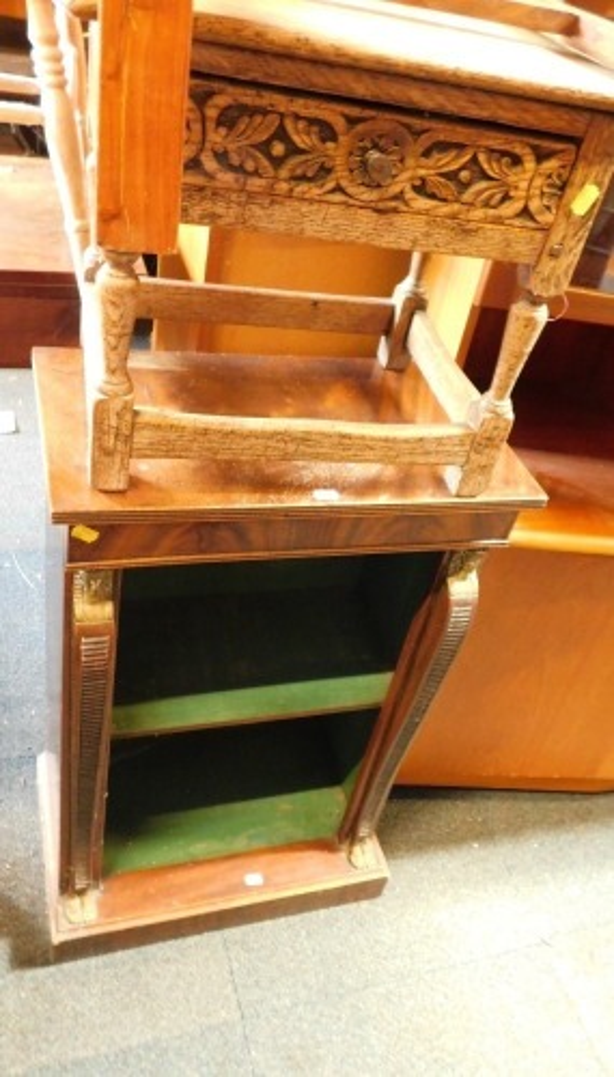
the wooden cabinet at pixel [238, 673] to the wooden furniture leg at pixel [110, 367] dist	0.63 m.
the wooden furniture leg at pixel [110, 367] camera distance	1.29 m.
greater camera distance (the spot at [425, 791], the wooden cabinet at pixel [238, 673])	The spot at [425, 791].
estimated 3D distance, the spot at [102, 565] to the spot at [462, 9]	0.78 m.
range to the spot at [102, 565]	1.42 m.
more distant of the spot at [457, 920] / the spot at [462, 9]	The spot at [457, 920].
